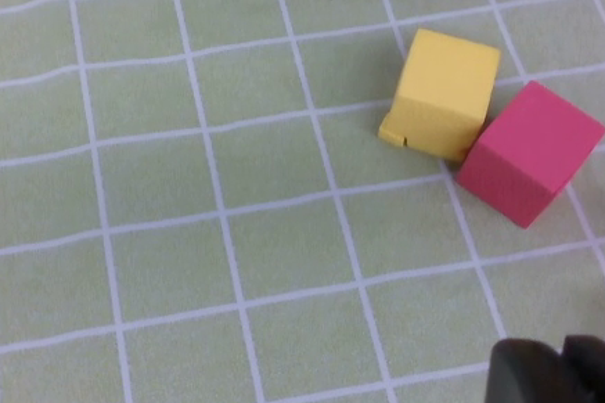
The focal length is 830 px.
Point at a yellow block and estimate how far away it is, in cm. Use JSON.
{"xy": [440, 97], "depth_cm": 33.5}
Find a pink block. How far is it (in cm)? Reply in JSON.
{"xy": [529, 150], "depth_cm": 32.4}
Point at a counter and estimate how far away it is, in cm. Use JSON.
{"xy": [62, 191], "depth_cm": 35.7}
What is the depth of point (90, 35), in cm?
39.4
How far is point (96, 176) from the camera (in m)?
0.360
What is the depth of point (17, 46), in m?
0.392
